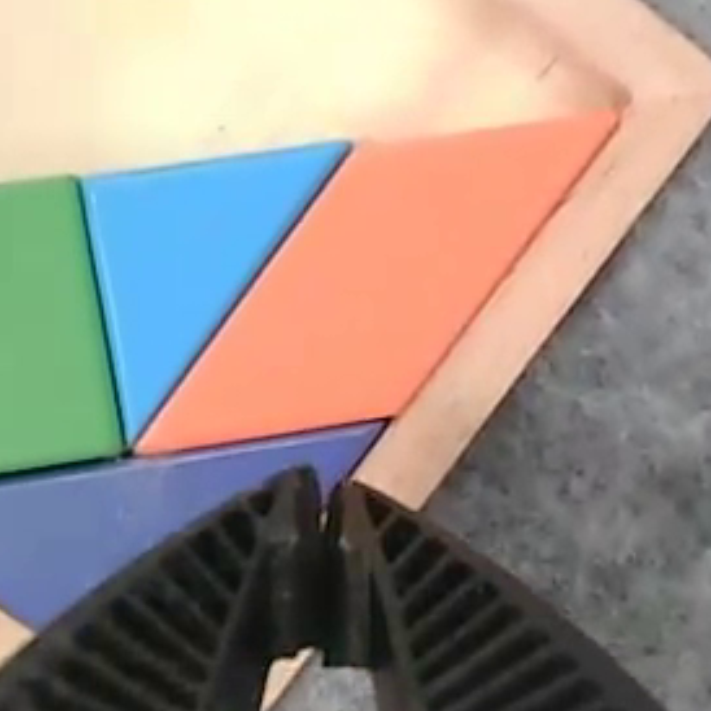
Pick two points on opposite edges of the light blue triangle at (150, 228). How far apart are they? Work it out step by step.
Real span ≈ 2.4 cm
Edges: (84, 180), (239, 293)
Span in the image = √((239 - 84)² + (293 - 180)²) = 192 px
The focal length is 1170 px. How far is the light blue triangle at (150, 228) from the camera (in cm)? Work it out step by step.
Depth = focal length × real span / span in the image = 1170 × 2.4 / 192 = 14.6 cm
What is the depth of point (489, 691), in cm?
9.6
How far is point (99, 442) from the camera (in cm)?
15.3
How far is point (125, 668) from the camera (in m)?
0.098
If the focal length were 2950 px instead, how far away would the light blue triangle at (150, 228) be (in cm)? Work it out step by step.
Depth = focal length × real span / span in the image = 2950 × 2.4 / 192 = 36.9 cm
